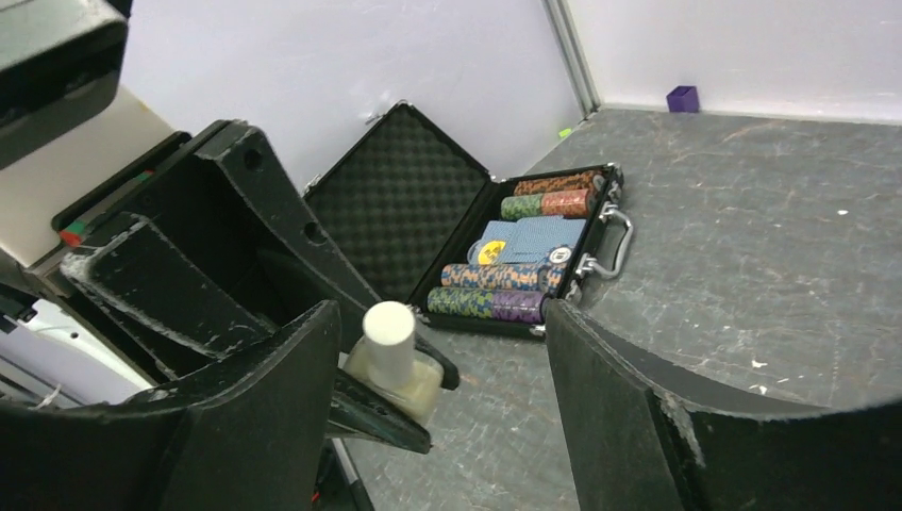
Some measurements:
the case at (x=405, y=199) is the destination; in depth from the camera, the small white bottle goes farther
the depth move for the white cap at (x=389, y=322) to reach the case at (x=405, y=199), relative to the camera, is farther
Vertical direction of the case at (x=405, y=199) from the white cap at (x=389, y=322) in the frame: up
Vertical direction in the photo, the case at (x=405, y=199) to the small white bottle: down.
